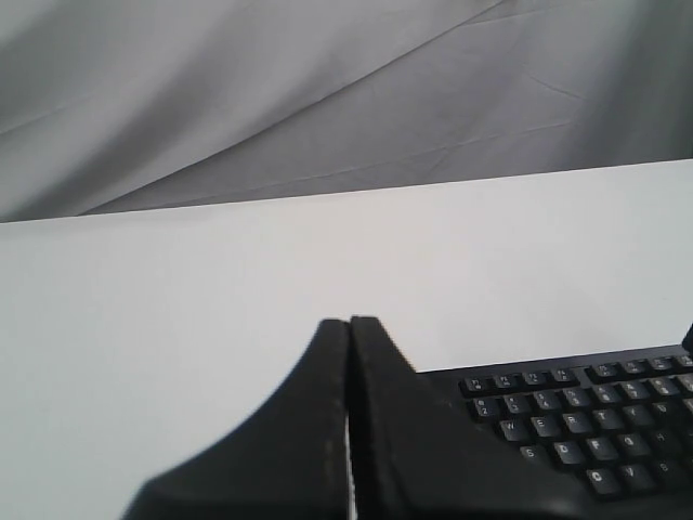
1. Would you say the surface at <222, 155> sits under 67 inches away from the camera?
Yes.
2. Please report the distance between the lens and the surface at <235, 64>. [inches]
34.8 inches.
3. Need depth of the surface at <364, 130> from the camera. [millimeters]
1001 millimeters.
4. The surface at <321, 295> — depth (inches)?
18.3 inches.
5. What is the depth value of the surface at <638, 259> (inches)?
19.7 inches.
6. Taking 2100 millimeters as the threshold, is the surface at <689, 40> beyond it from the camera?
No.
